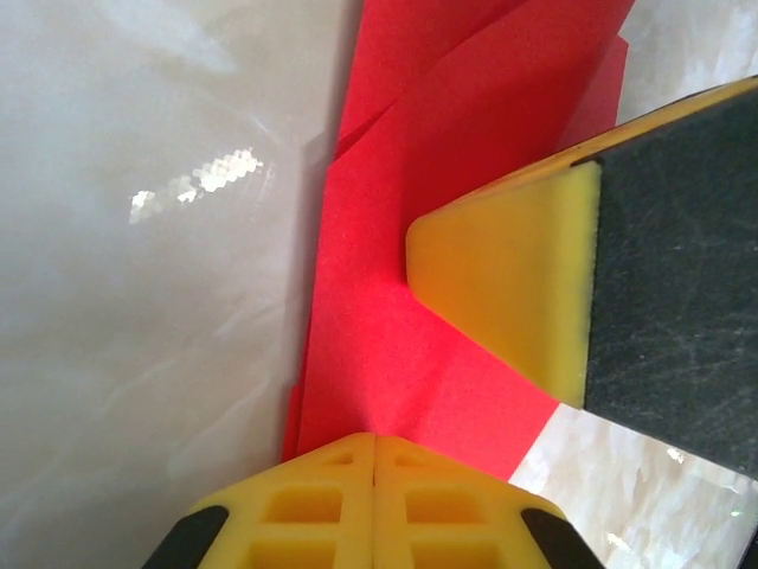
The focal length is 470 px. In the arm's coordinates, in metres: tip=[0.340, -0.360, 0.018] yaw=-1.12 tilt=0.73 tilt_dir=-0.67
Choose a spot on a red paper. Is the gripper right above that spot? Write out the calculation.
Red paper: pixel (391, 370)
Spot straight below the gripper: (368, 454)
Error right in the picture ~ 0.006 m
Error up in the picture ~ 0.016 m
Picture right, in the arm's axes = (cos(yaw), sin(yaw)) = (cos(-1.12), sin(-1.12)) = (0.436, -0.900)
Picture up, in the arm's axes = (-sin(yaw), cos(yaw)) = (0.900, 0.436)
Move = error right * picture right + error up * picture up = 0.006 * (0.436, -0.900) + 0.016 * (0.900, 0.436) = (0.017, 0.002) m
Goal = tip + move = (0.340, -0.360) + (0.017, 0.002) = (0.357, -0.358) m
Distance to move = sqrt(0.017**2 + 0.002**2) = 0.017 m
Lined up (within 0.02 m)? 0.017 < 0.02, so yes
